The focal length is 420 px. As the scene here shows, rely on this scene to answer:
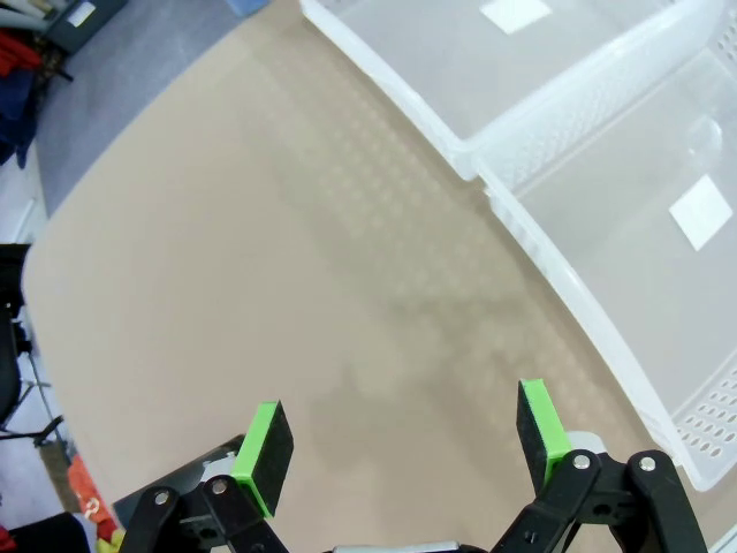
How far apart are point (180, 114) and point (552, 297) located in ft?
1.116

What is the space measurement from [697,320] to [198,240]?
369 millimetres

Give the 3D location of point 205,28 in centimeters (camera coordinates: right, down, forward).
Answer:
(-74.8, -115.5, 154.4)

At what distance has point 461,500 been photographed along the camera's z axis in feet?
0.797

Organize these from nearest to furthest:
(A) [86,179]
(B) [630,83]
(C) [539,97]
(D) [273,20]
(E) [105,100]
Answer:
(C) [539,97]
(B) [630,83]
(D) [273,20]
(A) [86,179]
(E) [105,100]

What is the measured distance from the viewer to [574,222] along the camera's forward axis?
0.245m

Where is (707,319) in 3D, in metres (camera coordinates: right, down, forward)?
(0.227, 0.025, 0.216)

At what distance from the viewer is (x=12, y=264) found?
46.77 inches

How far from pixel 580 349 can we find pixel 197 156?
32.5cm

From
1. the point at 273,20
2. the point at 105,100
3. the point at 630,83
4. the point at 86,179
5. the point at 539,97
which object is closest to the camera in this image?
the point at 539,97

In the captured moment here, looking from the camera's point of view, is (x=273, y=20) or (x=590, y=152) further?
(x=273, y=20)

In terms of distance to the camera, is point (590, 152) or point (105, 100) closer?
point (590, 152)

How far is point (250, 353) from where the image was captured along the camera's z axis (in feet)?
0.944

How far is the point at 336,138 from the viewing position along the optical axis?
29.2 centimetres

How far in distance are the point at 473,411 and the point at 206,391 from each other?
19.4 centimetres

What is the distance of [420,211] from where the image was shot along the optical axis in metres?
0.272

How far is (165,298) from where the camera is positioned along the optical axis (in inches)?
12.22

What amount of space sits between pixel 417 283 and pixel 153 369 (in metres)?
0.223

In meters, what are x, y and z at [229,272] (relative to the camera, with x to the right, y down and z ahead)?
(-0.105, -0.008, 0.299)

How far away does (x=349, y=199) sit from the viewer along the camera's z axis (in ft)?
0.933

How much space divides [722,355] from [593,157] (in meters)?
0.166

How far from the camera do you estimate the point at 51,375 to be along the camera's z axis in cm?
33.8

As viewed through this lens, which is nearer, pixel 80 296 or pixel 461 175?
pixel 461 175
